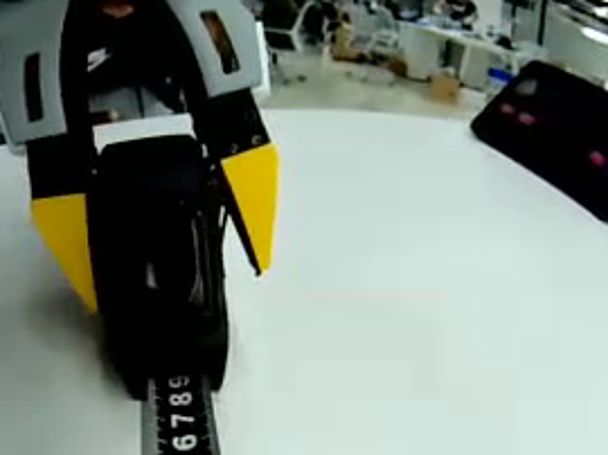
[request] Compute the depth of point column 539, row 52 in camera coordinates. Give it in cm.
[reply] 455.5 cm
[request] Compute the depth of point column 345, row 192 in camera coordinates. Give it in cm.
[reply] 34.5 cm
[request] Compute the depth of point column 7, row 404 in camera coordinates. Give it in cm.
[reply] 15.5 cm
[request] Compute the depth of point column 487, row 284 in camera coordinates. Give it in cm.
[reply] 26.2 cm
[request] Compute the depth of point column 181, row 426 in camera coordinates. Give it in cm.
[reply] 14.5 cm
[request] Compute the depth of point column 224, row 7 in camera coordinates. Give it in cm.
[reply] 16.2 cm
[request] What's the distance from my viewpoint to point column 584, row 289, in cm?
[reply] 27.7 cm
